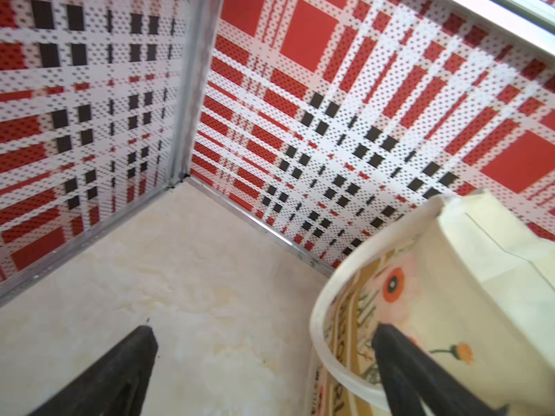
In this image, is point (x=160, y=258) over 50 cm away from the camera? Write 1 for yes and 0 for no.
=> 0
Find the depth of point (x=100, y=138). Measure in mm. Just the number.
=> 332
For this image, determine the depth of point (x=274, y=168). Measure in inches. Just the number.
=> 19.8
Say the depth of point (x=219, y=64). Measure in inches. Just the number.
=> 16.6
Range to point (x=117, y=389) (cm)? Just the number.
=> 7.3
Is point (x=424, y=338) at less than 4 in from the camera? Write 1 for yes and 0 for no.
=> 0
